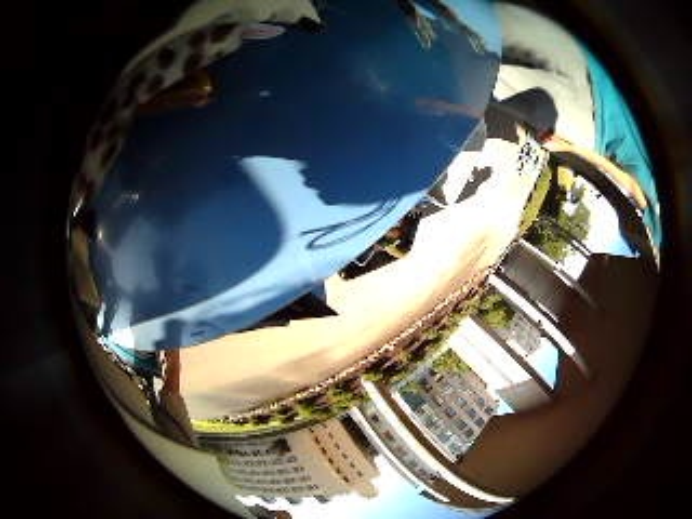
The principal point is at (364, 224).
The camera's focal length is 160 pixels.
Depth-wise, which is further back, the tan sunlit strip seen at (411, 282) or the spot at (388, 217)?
The tan sunlit strip seen at (411, 282)

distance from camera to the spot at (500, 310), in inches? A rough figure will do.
Roughly 248 inches

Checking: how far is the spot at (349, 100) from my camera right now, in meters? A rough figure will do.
Roughly 0.08 meters

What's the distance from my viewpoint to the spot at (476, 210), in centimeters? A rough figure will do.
Roughly 232 centimeters

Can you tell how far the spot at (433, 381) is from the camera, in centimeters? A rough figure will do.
Roughly 514 centimeters

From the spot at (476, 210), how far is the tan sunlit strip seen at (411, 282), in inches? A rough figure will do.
Roughly 63 inches

